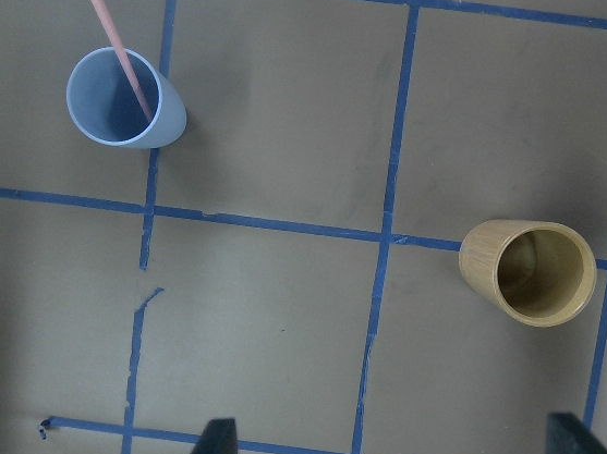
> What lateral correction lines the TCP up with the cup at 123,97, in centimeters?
About 23 centimeters left, I think.
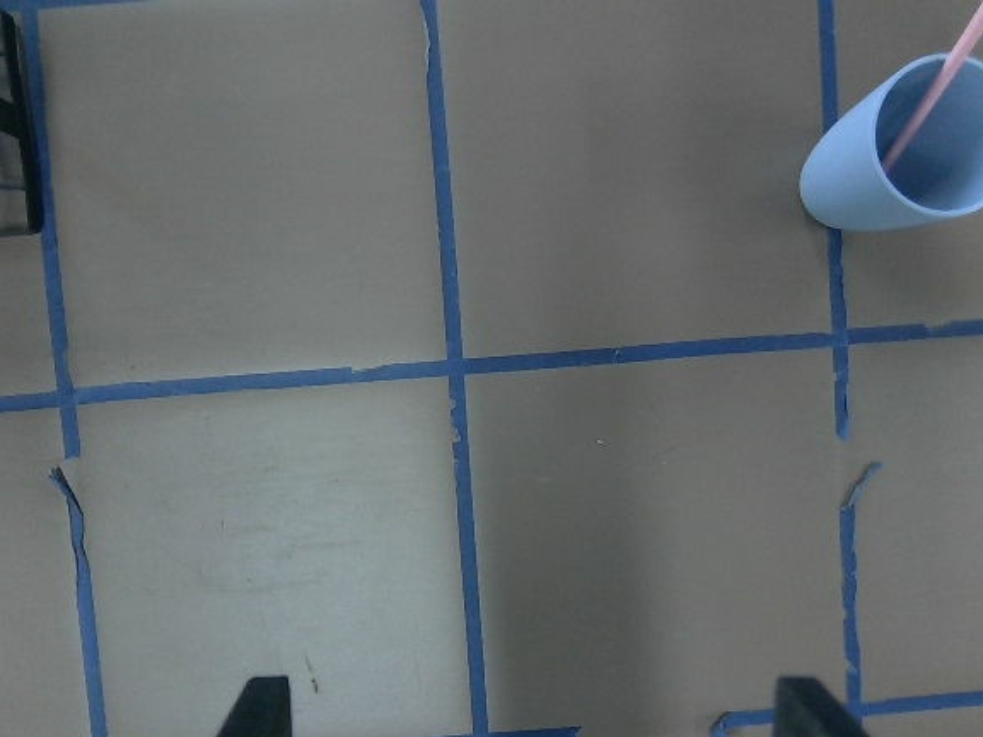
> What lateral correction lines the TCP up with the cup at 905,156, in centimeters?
About 24 centimeters right, I think.
